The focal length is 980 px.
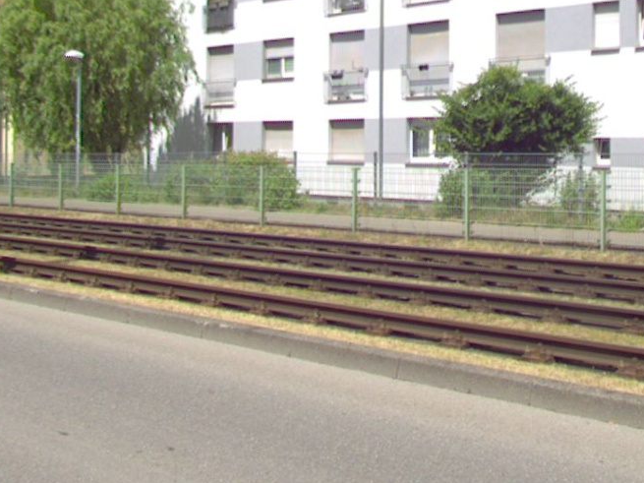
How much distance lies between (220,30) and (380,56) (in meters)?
8.37

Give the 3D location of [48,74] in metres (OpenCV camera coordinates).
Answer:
(-9.05, -5.44, 33.29)

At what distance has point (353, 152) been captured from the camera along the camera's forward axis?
31163 mm

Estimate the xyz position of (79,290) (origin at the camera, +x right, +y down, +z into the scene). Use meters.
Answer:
(-2.80, 0.52, 11.89)

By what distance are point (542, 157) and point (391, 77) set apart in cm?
891

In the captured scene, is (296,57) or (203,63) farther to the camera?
(203,63)

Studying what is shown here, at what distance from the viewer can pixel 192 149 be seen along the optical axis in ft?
123

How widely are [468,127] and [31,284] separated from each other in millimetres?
11664

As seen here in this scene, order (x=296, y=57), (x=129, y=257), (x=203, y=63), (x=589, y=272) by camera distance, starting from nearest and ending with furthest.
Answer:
1. (x=589, y=272)
2. (x=129, y=257)
3. (x=296, y=57)
4. (x=203, y=63)

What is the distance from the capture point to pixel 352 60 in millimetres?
31035

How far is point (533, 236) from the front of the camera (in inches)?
643

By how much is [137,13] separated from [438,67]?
10435mm

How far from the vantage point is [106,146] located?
110 ft

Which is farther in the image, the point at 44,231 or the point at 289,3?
the point at 289,3

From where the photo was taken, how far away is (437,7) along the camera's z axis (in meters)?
28.0

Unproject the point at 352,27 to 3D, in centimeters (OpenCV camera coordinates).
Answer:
(96, -660, 3071)

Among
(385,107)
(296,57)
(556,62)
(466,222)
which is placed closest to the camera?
(466,222)

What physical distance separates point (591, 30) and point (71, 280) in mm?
16395

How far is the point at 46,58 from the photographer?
105 feet

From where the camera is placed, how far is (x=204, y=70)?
121 feet

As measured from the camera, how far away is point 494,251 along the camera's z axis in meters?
14.9

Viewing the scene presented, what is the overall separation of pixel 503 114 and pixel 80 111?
16.5m

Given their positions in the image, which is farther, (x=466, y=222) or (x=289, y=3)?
(x=289, y=3)
